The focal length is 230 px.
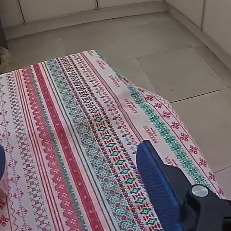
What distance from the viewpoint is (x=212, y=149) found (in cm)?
65.7

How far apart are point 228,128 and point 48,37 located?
96.7 cm

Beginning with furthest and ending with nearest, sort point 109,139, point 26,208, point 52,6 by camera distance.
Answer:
point 52,6 → point 109,139 → point 26,208

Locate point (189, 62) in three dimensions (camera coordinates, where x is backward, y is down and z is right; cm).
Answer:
(-94.6, -21.9, 32.9)

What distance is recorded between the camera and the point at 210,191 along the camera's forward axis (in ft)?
0.274

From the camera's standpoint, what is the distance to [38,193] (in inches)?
12.32

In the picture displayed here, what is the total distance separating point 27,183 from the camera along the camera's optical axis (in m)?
0.323

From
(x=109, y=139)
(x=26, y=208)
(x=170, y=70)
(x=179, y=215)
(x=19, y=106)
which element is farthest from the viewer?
(x=170, y=70)

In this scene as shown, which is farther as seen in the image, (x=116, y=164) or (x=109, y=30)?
(x=109, y=30)

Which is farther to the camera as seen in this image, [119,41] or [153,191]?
[119,41]

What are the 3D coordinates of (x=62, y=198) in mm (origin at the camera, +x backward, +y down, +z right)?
(-309, 121, -71)

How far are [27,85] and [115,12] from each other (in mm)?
907

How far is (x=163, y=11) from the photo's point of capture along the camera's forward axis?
4.130ft

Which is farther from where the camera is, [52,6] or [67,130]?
[52,6]

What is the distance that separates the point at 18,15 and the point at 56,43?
0.859 ft

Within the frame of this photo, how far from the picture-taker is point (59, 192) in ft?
1.034

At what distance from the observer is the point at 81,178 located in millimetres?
332

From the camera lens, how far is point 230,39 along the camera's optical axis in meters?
0.781

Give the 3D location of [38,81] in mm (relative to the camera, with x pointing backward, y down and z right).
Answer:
(-473, -72, -165)

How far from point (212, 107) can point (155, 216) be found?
22.78 inches

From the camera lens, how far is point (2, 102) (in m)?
0.432

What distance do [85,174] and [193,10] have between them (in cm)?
94.5

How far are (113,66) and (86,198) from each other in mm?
711
